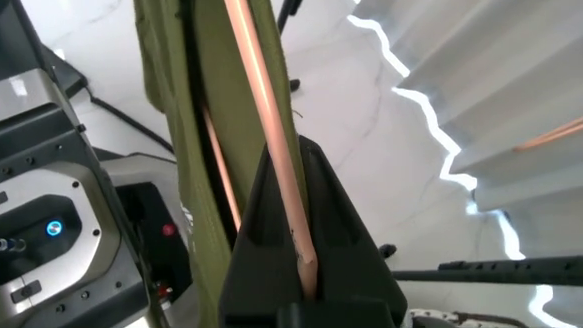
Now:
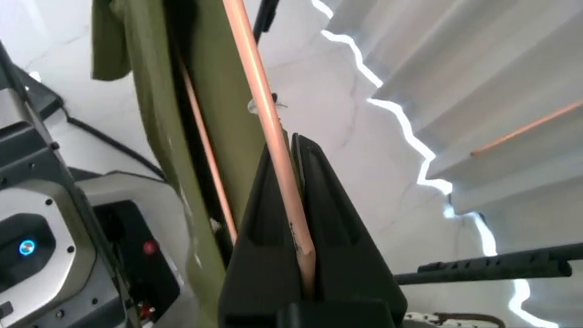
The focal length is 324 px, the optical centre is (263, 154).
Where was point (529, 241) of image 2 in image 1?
[556, 243]
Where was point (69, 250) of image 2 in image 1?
[95, 233]
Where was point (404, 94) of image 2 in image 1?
[431, 85]
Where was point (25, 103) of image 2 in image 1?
[53, 84]
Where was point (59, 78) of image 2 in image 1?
[84, 57]
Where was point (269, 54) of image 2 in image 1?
[294, 38]
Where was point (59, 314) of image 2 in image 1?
[84, 295]
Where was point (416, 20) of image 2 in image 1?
[450, 7]
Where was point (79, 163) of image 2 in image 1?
[102, 143]
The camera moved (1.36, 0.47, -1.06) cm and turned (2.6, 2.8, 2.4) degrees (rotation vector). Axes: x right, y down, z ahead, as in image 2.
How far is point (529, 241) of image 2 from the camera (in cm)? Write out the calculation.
Match in image 1: (556, 243)
Lens distortion: too large to triangulate
Depth ≈ 115.1 cm
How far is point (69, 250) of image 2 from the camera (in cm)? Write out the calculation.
Match in image 1: (95, 233)
Lens distortion: small
With the camera's turn undone = (95, 233) rotated by (-2.6, -2.8, -2.4) degrees = (76, 259)
Disparity in y = 259 - 250 = 9 px, too small to triangulate
Depth ≈ 34.1 cm
